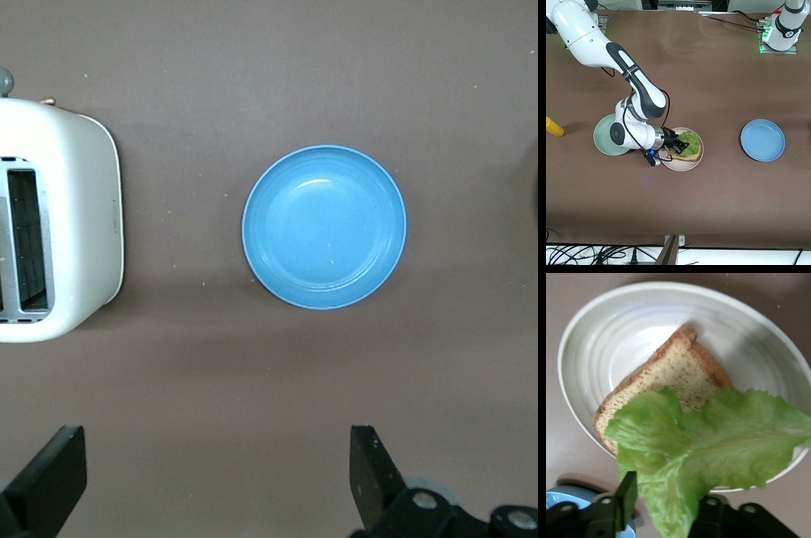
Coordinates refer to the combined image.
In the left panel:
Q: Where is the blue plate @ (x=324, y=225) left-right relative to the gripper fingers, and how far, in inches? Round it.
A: 4 inches right
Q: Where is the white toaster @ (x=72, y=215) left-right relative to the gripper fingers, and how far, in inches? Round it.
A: 6 inches left
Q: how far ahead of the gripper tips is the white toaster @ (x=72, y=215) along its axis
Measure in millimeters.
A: approximately 245 millimeters
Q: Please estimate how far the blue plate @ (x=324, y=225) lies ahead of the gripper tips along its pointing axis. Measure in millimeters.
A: approximately 397 millimeters
